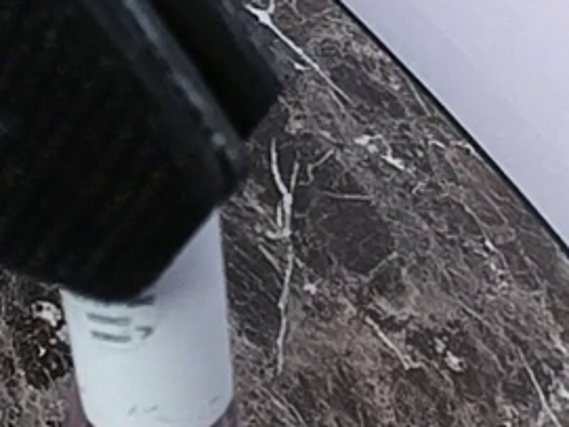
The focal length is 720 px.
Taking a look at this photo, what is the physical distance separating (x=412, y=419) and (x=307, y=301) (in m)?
0.097

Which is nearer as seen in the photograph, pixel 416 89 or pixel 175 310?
pixel 175 310

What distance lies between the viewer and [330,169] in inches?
20.06

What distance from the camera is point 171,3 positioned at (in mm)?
61

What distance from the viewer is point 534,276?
1.754 ft

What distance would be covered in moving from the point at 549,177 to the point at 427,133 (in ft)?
0.388

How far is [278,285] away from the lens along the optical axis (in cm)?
43.7

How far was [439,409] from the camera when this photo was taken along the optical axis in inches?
17.11

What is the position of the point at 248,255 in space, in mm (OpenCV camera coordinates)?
(-22, 25, 440)

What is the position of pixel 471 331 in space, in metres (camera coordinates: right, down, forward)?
(0.129, 0.081, 0.481)

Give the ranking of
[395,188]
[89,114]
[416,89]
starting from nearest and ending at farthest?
1. [89,114]
2. [395,188]
3. [416,89]

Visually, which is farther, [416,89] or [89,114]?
[416,89]

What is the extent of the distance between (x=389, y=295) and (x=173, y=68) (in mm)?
434

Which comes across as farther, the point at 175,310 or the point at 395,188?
the point at 395,188

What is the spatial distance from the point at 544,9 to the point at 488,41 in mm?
61

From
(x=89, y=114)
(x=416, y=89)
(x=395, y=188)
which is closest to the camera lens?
(x=89, y=114)

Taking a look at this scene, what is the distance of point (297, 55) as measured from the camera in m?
0.563

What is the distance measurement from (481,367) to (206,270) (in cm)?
43.6

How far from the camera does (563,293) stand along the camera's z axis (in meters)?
0.539

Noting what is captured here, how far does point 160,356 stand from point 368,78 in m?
0.539

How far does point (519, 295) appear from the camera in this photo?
0.518m

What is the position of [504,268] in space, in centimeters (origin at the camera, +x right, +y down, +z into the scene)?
(16.6, 4.2, 52.6)

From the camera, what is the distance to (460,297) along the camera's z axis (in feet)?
1.614
